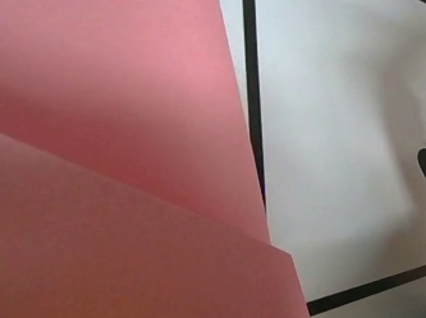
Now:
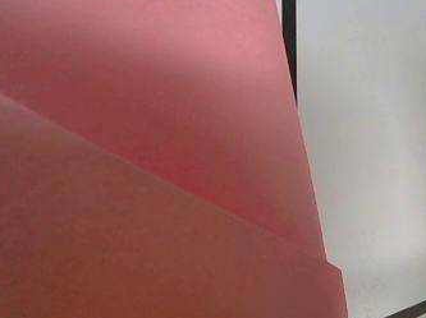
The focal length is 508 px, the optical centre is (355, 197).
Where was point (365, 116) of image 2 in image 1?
[320, 103]
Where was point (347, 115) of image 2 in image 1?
[304, 101]
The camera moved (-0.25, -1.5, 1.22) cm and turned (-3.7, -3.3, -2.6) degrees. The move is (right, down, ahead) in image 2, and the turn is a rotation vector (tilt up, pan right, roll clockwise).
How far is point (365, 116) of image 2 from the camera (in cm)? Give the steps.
Match in image 1: (320, 103)
Lens distortion: small
With the camera's turn undone = (320, 103) rotated by (3.7, 3.3, 2.6) degrees = (354, 68)
Disparity in y = 68 - 116 = -48 px
Pixels from centre = 68 - 197 = -129 px
Depth = (focal length × move down - pixels from centre × move ahead) / disparity = (508 × (-1.5) - (-129) × 1.22) / (-48) = (-762 - (-157.38)) / (-48) = -604.62 / (-48) = 12.6 cm
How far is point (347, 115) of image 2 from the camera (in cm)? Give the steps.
Match in image 1: (304, 101)
Lens distortion: small
With the camera's turn undone = (304, 101) rotated by (3.7, 3.3, 2.6) degrees = (338, 65)
Disparity in y = 65 - 115 = -50 px
Pixels from centre = 65 - 197 = -132 px
Depth = (focal length × move down - pixels from centre × move ahead) / disparity = (508 × (-1.5) - (-132) × 1.22) / (-50) = (-762 - (-161.04)) / (-50) = -600.96 / (-50) = 12.0 cm
